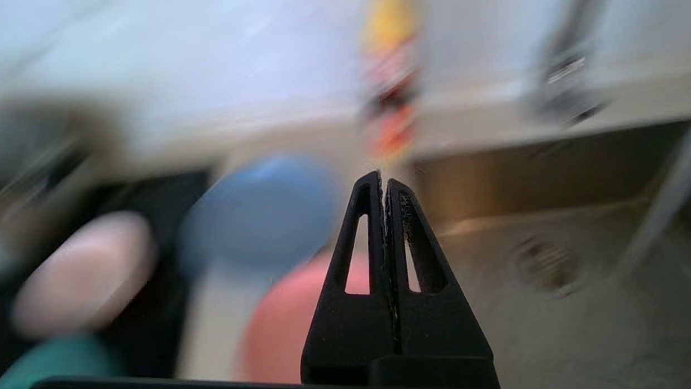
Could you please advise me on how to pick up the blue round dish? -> Grip it gently by its rim and keep it level as you lift.
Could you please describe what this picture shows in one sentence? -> A blurry view past a black two-fingered gripper shows a metal sink with a drain and tap, a counter with blue and pink dishes, a pale wall, and a dark area on the left holding more dishes.
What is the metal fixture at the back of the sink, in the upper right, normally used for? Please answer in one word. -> Dispensing
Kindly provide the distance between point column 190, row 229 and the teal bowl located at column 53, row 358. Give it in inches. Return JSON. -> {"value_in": 8.1}
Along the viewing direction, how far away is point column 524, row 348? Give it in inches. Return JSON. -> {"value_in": 21.8}
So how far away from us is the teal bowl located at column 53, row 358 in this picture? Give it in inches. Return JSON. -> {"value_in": 15.2}
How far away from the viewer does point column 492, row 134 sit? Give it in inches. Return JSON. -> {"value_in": 22.1}
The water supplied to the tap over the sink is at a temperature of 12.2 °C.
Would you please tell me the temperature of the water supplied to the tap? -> It is 12.2 °C.
